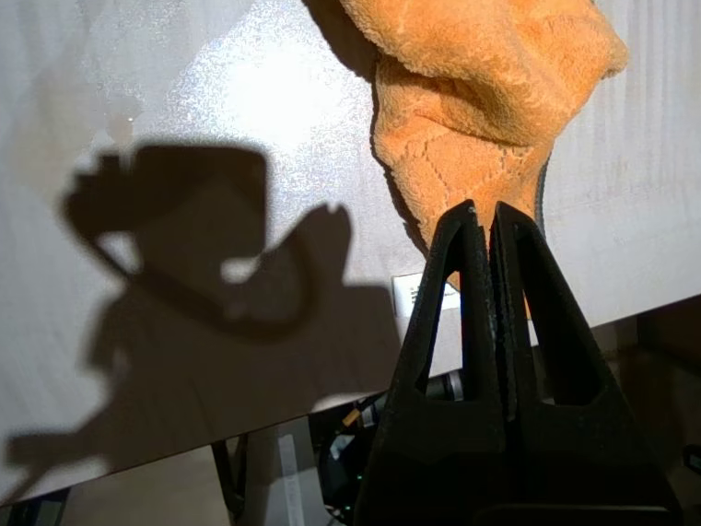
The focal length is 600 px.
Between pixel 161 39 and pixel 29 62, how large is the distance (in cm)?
5.1

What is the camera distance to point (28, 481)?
0.29 metres

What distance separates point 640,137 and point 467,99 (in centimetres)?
14.0

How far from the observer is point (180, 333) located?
0.29 meters

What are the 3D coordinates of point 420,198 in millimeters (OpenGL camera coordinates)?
(30, 27, -252)

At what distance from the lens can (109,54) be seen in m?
0.26

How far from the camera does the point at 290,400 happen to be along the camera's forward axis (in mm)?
304

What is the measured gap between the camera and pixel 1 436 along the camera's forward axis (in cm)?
28.0

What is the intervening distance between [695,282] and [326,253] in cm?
22.4

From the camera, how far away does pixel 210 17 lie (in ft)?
0.86

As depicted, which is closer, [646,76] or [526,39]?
[526,39]

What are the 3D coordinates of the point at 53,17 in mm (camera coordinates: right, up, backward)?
(-116, 98, -252)

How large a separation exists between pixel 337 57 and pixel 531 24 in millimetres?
88

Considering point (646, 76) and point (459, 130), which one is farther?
point (646, 76)

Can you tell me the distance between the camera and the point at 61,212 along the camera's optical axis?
0.27m

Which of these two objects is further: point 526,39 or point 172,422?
point 172,422

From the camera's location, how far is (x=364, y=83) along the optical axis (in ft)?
0.92

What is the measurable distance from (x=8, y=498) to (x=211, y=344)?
10.7 centimetres

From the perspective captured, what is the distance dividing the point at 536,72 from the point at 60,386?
0.24 meters

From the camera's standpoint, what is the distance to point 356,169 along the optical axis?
286 mm

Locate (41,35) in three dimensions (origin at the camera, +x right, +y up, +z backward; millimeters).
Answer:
(-121, 91, -252)
